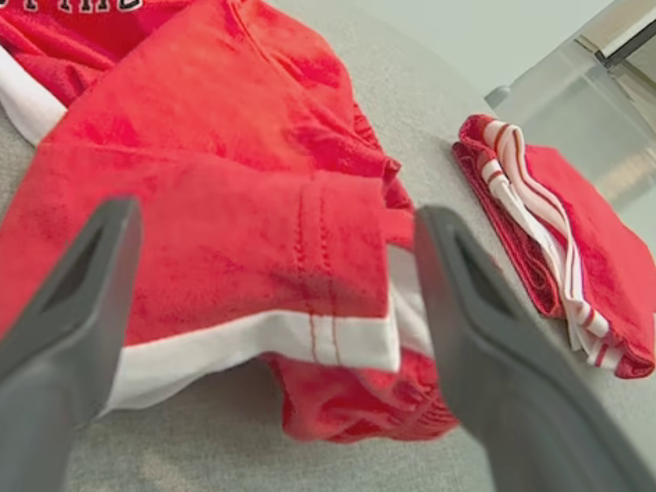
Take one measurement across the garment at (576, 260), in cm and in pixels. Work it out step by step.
True size ≈ 17.7 cm
Opposite edges: (460, 130), (653, 346)
Size in the image = √((653 - 460)² + (346 - 130)²) = 290 px
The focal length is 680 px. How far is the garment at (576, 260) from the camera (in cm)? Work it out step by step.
Depth = focal length × true size / size in the image = 680 × 17.7 / 290 = 41.5 cm
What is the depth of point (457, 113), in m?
0.538
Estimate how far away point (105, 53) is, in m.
0.242
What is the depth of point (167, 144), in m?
0.197
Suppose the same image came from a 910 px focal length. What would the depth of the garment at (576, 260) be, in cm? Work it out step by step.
Depth = focal length × true size / size in the image = 910 × 17.7 / 290 = 55.5 cm
